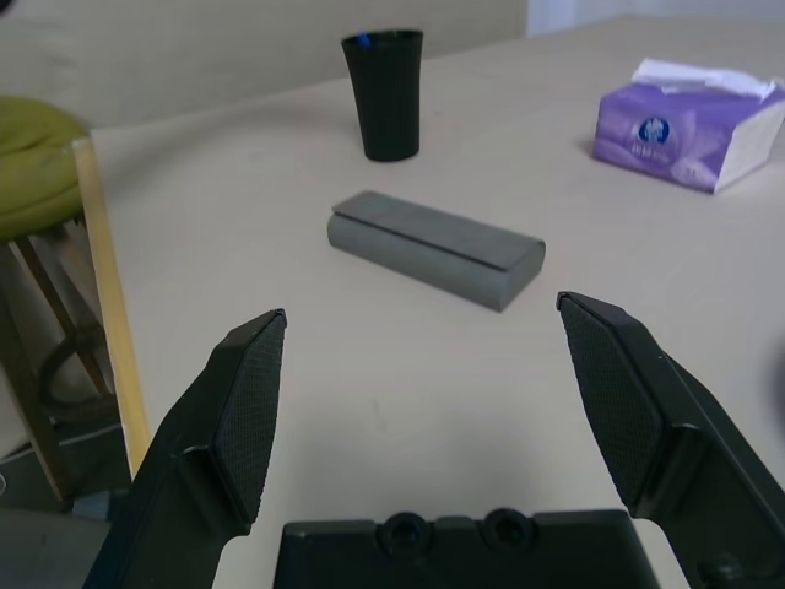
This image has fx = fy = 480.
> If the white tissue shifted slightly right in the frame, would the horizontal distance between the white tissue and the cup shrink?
no
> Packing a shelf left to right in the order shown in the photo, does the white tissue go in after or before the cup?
after
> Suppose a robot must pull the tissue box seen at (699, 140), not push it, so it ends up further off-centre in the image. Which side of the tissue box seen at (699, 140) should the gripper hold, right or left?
right
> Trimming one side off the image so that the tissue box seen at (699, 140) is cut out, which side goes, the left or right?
right
